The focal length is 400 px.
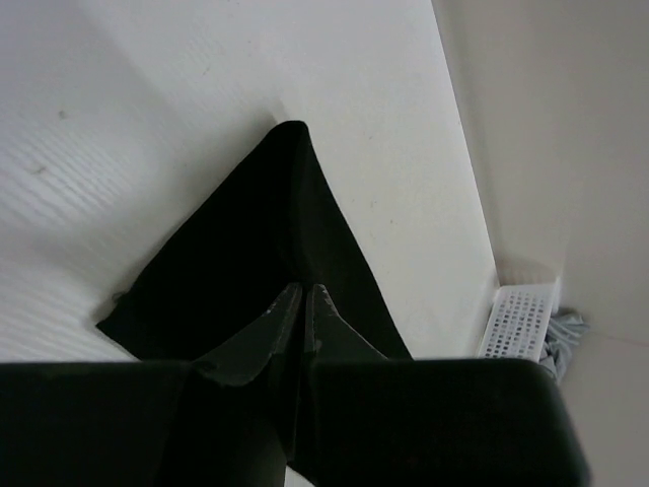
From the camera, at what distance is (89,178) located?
6.73 inches

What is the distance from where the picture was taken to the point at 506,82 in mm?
463

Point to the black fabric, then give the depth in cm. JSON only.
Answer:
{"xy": [265, 245], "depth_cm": 24.6}

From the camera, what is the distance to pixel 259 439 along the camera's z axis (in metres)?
0.06

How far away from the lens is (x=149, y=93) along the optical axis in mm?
186

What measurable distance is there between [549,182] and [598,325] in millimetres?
453

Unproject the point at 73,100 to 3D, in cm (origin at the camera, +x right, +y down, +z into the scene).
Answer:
(-10.1, -6.1, 16.2)

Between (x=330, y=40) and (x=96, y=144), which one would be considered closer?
(x=96, y=144)

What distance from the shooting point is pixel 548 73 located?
43.1 centimetres

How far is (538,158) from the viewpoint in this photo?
0.53m

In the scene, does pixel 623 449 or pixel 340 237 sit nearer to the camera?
pixel 340 237

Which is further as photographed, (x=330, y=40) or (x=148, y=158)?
(x=330, y=40)

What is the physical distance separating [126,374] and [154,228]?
178 mm

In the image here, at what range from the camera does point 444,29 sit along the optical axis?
0.42m

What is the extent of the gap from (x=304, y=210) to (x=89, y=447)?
0.24 meters

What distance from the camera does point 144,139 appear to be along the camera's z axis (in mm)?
188

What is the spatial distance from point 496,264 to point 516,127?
1.078ft

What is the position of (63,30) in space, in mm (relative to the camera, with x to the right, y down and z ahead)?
(-101, -86, 155)
